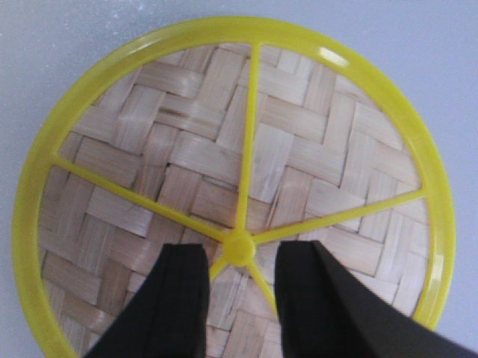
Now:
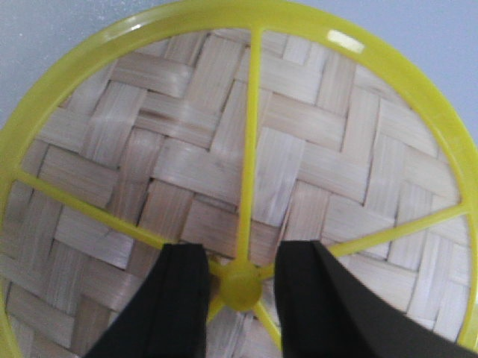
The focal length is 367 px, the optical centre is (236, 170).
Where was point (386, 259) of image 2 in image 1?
[357, 232]
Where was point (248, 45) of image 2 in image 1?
[248, 57]
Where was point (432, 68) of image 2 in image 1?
[400, 79]
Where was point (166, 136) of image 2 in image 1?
[181, 130]
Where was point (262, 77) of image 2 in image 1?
[259, 83]
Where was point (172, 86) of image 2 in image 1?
[186, 89]
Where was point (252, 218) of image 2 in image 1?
[249, 196]
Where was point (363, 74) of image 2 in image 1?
[342, 82]
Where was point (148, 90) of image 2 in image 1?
[166, 92]
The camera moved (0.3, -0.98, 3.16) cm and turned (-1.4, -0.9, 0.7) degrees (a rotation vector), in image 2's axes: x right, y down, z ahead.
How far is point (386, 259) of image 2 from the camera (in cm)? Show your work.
Same point in image 1: (357, 232)
Lens distortion: small
Corrected for the turn = (357, 232) rotated by (1.4, 0.9, -0.7) degrees = (364, 222)
Shift in y = 222 - 259 = -37 px
Pixels from centre = 222 - 170 = 52 px
Depth = (focal length × move down - pixels from centre × move ahead) / shift = (367 × (-0.98) - 52 × 3.16) / (-37) = (-359.66 - 164.32) / (-37) = -523.98 / (-37) = 14.2 cm
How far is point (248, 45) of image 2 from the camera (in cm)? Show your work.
Same point in image 1: (248, 57)
Lens distortion: small
Corrected for the turn = (248, 57) rotated by (1.4, 0.9, -0.7) degrees = (252, 47)
Shift in x = 252 - 248 = 4 px, too small to triangulate
Depth by eye ≈ 14.8 cm
